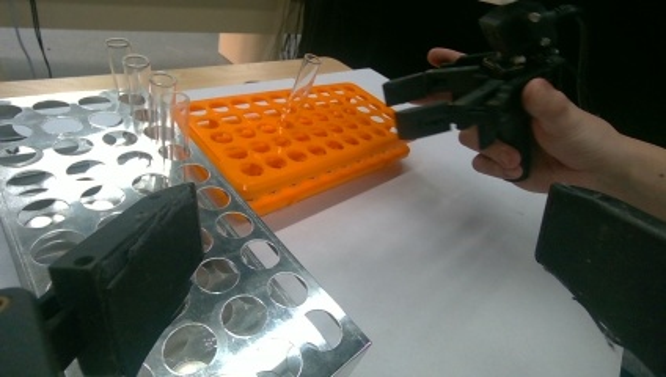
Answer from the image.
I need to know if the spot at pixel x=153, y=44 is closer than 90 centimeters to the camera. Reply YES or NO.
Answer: NO
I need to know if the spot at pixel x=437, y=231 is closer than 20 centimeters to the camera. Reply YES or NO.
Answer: NO
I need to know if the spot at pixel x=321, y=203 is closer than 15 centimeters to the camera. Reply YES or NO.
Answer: NO
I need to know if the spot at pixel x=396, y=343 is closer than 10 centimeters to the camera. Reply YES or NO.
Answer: NO
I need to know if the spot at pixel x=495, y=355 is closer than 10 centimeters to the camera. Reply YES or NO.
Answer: NO
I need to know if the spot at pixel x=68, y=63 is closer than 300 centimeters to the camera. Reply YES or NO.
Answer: YES
